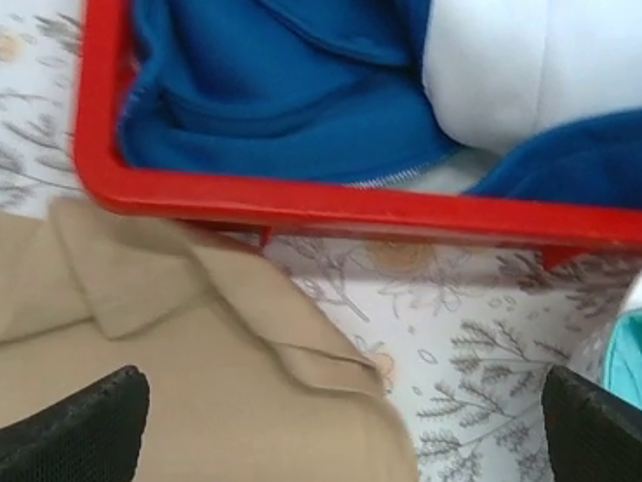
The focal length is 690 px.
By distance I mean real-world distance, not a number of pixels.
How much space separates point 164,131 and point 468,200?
131mm

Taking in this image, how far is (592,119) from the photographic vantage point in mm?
281

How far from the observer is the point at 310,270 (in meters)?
0.327

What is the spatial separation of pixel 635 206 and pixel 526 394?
4.08 inches

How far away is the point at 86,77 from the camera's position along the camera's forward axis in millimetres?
250

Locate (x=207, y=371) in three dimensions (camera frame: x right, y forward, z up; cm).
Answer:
(-5.0, 30.2, -5.8)

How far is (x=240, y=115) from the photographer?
0.958 feet

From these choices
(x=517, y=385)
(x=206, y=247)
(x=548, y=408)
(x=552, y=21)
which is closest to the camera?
(x=548, y=408)

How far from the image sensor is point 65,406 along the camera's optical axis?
0.117m

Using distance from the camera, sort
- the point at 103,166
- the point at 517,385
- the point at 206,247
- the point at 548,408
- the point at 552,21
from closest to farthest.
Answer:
the point at 548,408
the point at 103,166
the point at 552,21
the point at 206,247
the point at 517,385

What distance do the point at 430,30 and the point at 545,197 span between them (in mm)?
90

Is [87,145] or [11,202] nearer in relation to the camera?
[87,145]

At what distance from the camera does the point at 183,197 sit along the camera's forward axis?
0.795 ft

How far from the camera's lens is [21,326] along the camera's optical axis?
0.291m

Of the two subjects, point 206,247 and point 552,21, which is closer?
point 552,21

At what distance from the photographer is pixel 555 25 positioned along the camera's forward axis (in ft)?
0.905

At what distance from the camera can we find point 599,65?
0.913ft

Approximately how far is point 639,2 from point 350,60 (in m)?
0.120

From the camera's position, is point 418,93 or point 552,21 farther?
point 418,93

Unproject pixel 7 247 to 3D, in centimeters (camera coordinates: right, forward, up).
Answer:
(-13.6, 30.1, -0.3)

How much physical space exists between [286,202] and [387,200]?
38mm

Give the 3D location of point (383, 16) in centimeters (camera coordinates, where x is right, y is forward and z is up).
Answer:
(2.8, 30.5, 9.7)
